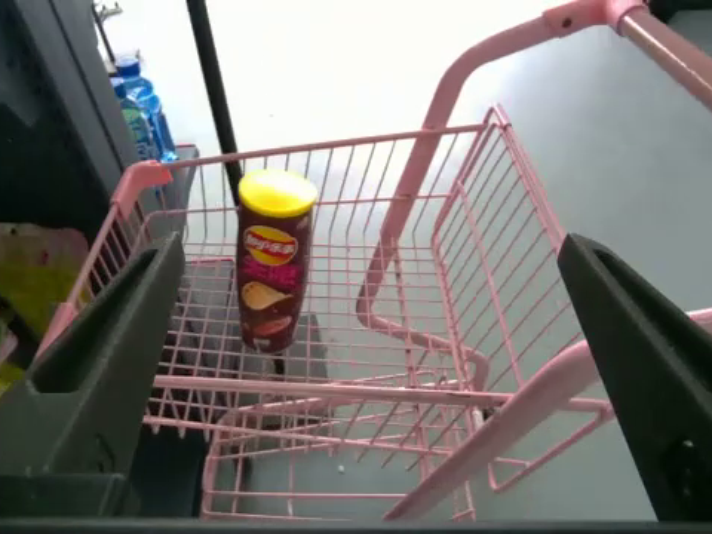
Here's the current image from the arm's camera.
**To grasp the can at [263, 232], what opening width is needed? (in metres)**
0.062 m

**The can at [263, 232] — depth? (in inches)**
15.3 in

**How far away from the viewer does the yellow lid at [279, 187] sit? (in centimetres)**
39.1 cm

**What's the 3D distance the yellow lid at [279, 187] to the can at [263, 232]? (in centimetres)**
3.8 cm

